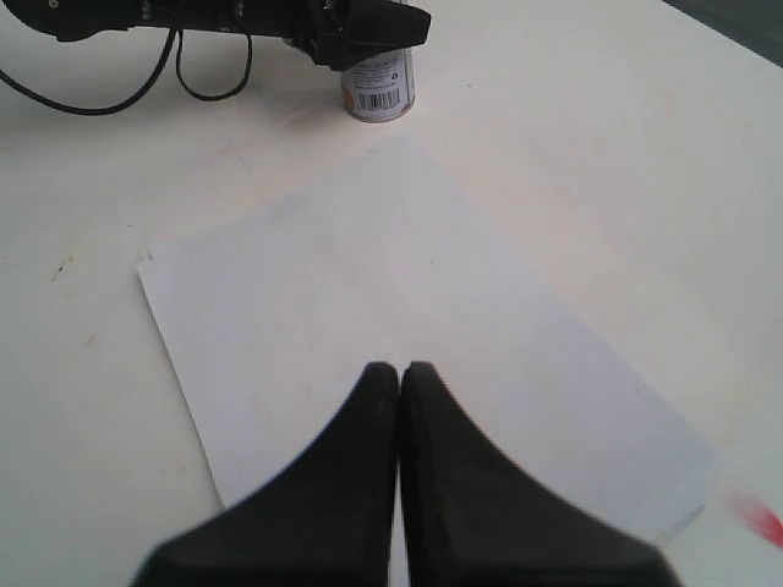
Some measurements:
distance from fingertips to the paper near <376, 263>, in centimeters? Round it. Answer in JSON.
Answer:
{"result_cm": 28}
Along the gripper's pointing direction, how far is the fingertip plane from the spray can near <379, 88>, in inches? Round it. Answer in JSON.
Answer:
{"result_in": 15}
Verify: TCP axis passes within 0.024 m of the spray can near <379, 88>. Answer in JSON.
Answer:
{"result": false}
